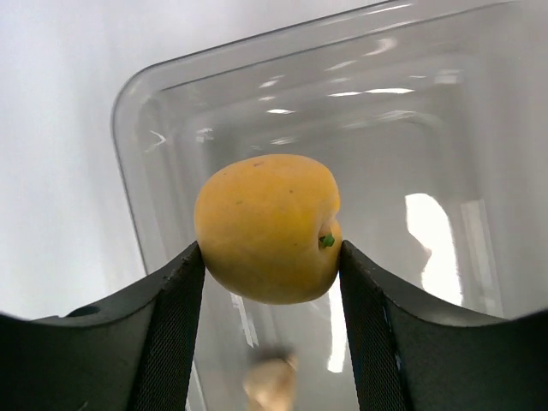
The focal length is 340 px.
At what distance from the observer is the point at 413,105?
0.317m

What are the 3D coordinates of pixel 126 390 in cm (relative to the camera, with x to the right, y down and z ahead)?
(-3.2, 3.9, 7.1)

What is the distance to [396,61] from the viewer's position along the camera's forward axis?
314 millimetres

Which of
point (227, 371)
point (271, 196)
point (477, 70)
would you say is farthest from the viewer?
point (227, 371)

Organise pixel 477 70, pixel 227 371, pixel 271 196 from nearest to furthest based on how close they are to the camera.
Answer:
pixel 271 196 → pixel 477 70 → pixel 227 371

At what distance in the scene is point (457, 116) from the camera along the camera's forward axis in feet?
1.033

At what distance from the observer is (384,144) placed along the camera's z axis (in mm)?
321

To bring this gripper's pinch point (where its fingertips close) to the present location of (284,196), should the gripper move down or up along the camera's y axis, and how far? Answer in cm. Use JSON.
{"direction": "up", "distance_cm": 2.2}

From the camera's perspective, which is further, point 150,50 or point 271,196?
point 150,50

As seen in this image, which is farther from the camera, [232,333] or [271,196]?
[232,333]

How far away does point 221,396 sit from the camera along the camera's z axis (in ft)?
1.156

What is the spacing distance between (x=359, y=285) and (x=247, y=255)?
0.041 metres

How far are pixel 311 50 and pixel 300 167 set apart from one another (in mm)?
233

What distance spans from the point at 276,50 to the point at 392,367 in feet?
0.982

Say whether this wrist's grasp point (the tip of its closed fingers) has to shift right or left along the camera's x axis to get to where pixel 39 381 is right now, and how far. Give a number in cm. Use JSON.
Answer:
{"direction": "left", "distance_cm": 3.4}

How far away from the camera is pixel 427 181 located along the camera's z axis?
0.322 metres

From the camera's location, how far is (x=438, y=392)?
0.214 ft

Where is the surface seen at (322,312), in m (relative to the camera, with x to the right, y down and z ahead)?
(0.046, 0.106, 0.339)

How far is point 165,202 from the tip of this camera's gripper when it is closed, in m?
0.219

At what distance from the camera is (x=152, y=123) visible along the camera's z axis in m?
0.323

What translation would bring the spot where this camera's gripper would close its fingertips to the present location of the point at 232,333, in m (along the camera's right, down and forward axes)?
(-0.044, 0.112, 0.197)

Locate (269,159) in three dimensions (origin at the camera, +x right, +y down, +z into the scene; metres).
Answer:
(-0.003, -0.019, 0.129)

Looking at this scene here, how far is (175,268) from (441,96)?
30.5 centimetres

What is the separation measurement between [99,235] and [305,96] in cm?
25.3

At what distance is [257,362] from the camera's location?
347mm

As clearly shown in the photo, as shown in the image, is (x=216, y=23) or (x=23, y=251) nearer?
(x=216, y=23)

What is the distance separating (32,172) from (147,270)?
15.9 centimetres
